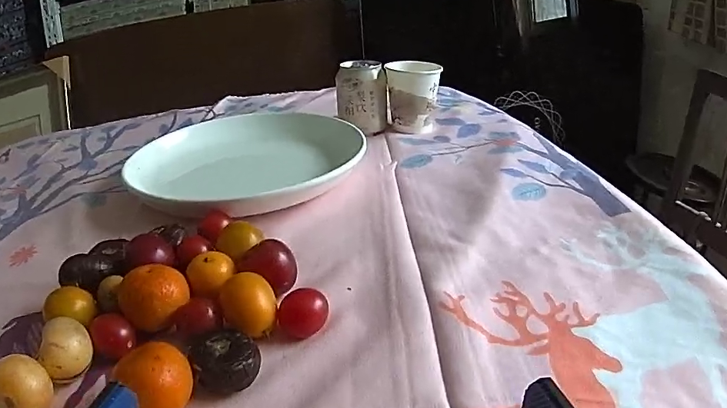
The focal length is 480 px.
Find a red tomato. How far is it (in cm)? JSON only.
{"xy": [305, 308], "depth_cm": 28.1}
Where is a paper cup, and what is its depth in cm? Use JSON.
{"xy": [412, 79], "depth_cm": 54.2}
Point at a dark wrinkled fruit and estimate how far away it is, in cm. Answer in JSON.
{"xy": [224, 359], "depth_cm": 24.6}
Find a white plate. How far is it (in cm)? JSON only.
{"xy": [258, 162], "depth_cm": 52.0}
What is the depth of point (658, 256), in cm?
31.5
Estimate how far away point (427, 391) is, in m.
0.241
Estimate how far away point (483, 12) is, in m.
1.173
